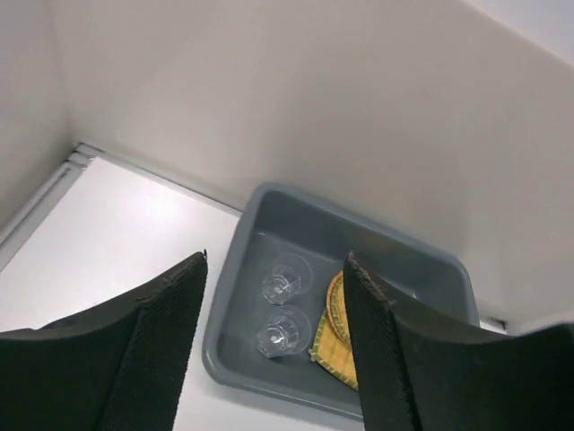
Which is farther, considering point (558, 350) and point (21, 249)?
point (21, 249)

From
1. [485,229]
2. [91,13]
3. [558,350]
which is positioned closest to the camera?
[558,350]

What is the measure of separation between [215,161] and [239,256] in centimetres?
22.0

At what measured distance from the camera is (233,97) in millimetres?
569

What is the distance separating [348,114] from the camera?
543mm

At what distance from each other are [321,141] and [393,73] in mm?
164

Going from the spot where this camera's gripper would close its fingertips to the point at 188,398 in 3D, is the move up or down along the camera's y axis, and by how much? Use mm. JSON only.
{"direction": "down", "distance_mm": 282}

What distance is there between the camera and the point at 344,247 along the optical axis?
789 millimetres

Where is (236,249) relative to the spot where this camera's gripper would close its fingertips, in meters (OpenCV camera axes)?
(-0.078, 0.034, 0.438)

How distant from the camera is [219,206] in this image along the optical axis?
803 mm

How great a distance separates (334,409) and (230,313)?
0.844ft

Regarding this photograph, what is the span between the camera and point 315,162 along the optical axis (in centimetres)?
64.0

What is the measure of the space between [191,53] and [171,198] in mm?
337

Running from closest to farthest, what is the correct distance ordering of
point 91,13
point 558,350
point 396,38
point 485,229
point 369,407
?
point 558,350 < point 369,407 < point 396,38 < point 91,13 < point 485,229

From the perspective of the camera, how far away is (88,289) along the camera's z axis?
2.006 feet

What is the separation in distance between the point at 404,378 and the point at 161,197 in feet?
2.479

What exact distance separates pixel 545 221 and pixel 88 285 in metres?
0.815

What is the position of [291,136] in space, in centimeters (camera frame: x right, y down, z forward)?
(0.8, -14.2, 60.4)

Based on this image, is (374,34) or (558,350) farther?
(374,34)

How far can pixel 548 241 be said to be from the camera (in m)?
0.654

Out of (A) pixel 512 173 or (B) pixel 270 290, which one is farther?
(B) pixel 270 290

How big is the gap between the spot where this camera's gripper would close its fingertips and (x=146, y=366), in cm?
7.2

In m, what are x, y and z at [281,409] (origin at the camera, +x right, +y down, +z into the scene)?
(-0.011, 0.343, 0.628)

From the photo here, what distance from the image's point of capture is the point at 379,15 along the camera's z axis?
16.62 inches

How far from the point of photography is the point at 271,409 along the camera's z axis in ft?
2.040

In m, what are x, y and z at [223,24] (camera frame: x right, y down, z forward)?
(-0.087, -0.265, 0.478)

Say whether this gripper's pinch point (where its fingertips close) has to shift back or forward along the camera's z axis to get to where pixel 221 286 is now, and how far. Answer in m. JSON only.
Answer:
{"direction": "forward", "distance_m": 0.395}
